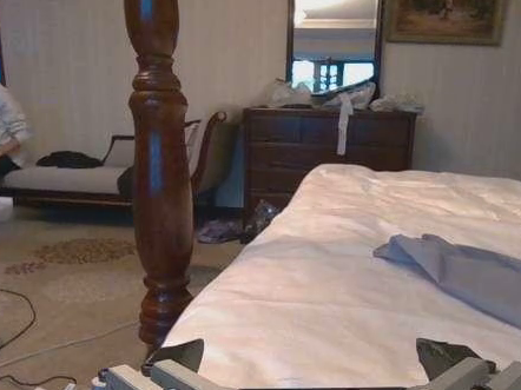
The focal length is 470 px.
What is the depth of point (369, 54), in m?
3.424
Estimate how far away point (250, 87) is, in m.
3.614
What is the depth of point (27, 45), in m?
3.759
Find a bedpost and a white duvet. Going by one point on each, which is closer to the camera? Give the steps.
Bedpost: pixel (162, 200), depth: about 74.0 cm
White duvet: pixel (305, 311), depth: about 40.7 cm
Compare the depths: 40.7 < 74.0
Closer to the camera: white duvet
